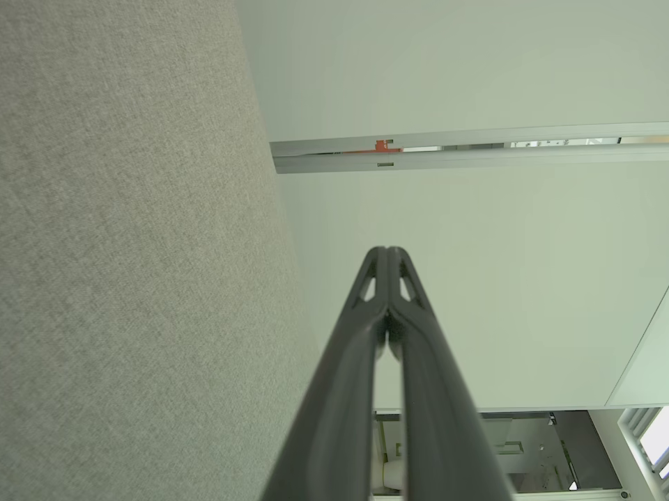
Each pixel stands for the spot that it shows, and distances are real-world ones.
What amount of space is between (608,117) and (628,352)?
0.77 metres

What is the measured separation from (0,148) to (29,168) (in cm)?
1.2

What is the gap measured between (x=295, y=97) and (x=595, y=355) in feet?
3.69

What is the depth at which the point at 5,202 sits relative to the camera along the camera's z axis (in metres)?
0.14

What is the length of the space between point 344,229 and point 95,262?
67.2cm

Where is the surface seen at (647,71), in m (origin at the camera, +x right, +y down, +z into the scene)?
(0.561, -0.324, 0.520)

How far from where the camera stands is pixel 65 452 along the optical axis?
159mm

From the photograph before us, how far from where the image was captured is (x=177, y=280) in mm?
229

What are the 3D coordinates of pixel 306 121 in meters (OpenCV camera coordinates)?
(-0.055, -0.263, 0.695)

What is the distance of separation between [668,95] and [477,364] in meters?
0.86

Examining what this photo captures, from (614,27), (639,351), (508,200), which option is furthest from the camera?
(639,351)

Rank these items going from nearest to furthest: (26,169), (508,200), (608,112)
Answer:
(26,169), (608,112), (508,200)

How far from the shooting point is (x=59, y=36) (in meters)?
0.15

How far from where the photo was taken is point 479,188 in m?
0.71

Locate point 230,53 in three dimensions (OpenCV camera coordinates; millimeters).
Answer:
(-92, -175, 306)

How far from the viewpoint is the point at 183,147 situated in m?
0.24

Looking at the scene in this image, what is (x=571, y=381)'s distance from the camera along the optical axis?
1.05 m

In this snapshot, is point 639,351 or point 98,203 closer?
point 98,203

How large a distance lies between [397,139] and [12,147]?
629 mm

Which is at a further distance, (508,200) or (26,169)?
(508,200)

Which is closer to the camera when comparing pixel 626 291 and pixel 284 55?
pixel 284 55

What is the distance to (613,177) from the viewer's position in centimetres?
64.5

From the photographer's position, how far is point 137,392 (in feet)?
0.65
